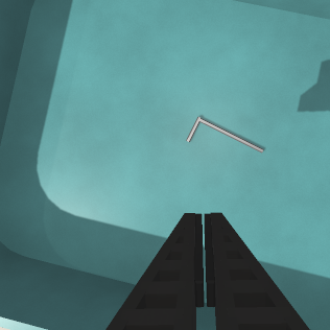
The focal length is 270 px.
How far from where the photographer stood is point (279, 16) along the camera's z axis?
0.553ft

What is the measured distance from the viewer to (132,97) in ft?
0.638

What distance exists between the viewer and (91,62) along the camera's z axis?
0.644 ft

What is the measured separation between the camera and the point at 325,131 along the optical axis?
175 mm

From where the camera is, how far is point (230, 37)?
17.7 cm

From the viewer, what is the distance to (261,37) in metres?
0.173

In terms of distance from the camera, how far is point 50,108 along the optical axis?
206mm
